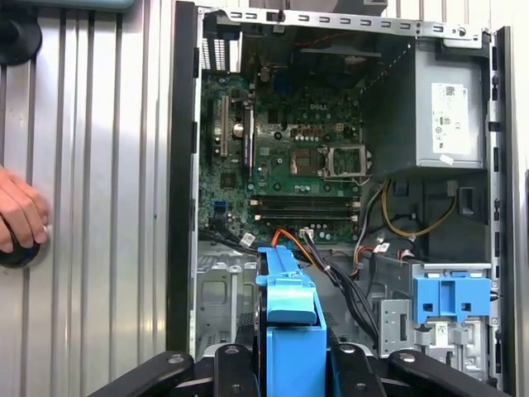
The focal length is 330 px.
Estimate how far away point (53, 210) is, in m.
0.467
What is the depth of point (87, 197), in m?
0.473
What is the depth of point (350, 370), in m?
0.098
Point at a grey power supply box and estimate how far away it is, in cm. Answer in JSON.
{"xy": [428, 127], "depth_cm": 35.6}
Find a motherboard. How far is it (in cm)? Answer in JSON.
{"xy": [283, 160], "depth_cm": 48.2}
